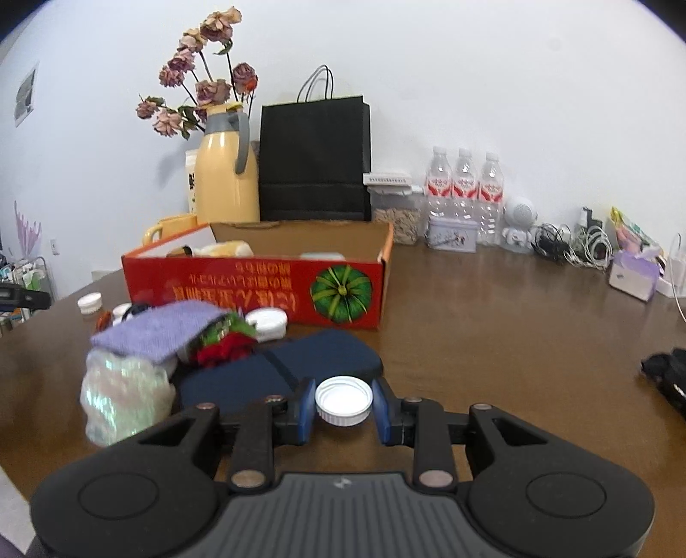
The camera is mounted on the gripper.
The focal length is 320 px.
How far from the camera would you say the spot at (106,367) is?
a: 9.5in b: 5.7in
=> b
Tell me which of the spot at (564,413) and the spot at (188,153) sits nearer to the lens.
a: the spot at (188,153) b: the spot at (564,413)
=> b
Is the spot at (344,230) less than 42in from the camera?
a: No b: Yes
=> b
